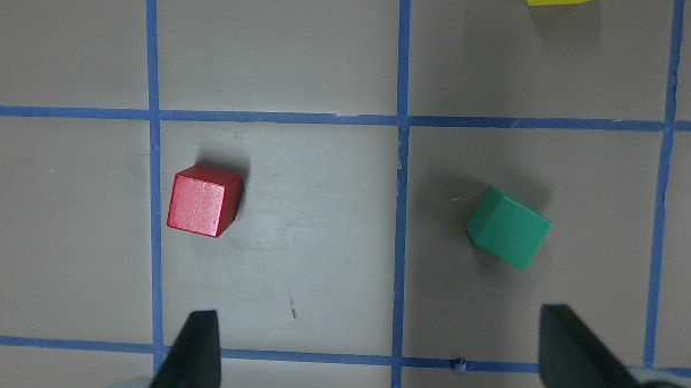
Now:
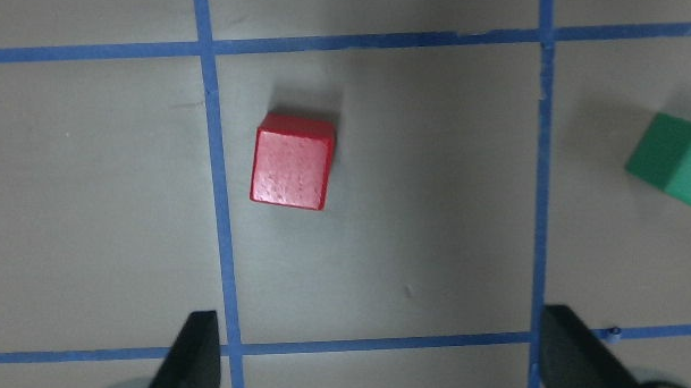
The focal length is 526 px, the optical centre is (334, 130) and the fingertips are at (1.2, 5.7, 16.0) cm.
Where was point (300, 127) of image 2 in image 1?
[207, 175]
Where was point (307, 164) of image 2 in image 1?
[209, 202]
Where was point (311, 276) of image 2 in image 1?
[217, 292]
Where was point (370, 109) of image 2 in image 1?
[269, 167]
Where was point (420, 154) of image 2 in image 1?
[305, 204]
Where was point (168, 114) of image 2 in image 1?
[123, 161]
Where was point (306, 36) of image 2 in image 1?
[226, 111]
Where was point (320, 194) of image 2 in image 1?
[217, 225]
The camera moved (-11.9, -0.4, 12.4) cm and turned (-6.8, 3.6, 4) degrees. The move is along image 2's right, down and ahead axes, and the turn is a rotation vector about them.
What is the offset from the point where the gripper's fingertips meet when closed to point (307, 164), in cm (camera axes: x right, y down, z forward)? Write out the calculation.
Same point in image 1: (209, 202)
Lens distortion: small
Corrected for the turn = (209, 202) rotated by (6.8, -3.6, -4) degrees = (178, 150)
Parallax in x = 178 - 307 = -129 px
Pixels from centre = 178 - 334 = -156 px
Depth = (focal length · move right - pixels from centre · move ahead) / parallax = (526 · (-11.9) - (-156) · 12.4) / (-129) = (-6259.4 - (-1934.4)) / (-129) = -4325 / (-129) = 33.5 cm
Right of the camera = (x - centre x) · depth / focal length = (307 - 334) · 33.5 / 526 = -1.7 cm
Down from the camera = (y - centre y) · depth / focal length = (164 - 130) · 33.5 / 526 = 2.2 cm
Offset = (right, down, depth) - fingertips = (-1.7, 2.2, 33.5) - (1.2, 5.7, 16.0) = (-2.9, -3.5, 17.5) cm
Between the fingers? no
